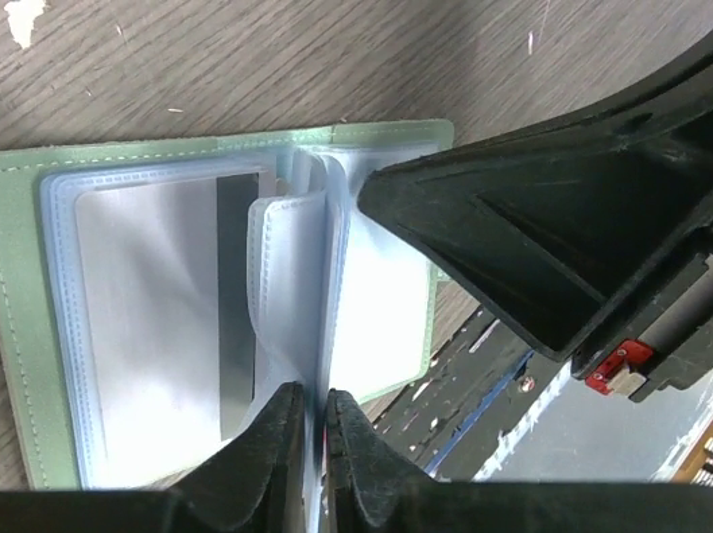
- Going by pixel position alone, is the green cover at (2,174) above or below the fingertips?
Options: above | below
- above
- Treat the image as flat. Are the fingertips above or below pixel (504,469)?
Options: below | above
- above
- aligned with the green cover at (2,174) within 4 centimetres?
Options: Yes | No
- No
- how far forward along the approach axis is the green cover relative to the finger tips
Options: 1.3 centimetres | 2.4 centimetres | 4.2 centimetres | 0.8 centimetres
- 2.4 centimetres
